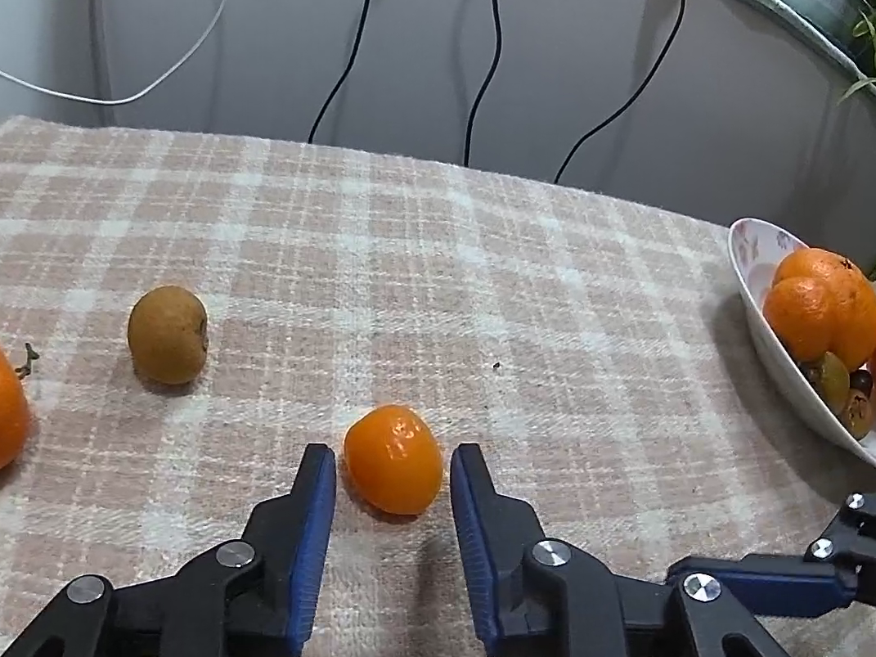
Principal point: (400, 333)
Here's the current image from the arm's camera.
[request] Give the 3D coordinates of the kiwi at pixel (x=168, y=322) relative to the camera origin, in centimetres, with the axis convention x right, y down, z forward.
[reply] (-6.0, -0.2, 12.6)
